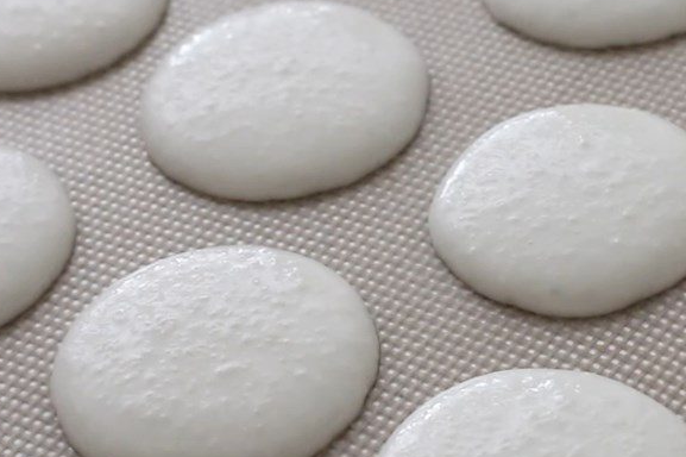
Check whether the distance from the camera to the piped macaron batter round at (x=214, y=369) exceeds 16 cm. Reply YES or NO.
YES
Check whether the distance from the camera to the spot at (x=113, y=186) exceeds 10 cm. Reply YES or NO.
YES
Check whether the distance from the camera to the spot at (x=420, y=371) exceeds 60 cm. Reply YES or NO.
NO
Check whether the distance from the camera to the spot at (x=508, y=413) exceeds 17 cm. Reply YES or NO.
YES
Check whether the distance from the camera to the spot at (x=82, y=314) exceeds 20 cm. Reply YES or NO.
YES
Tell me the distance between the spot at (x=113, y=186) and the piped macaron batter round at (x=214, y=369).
4.0 cm
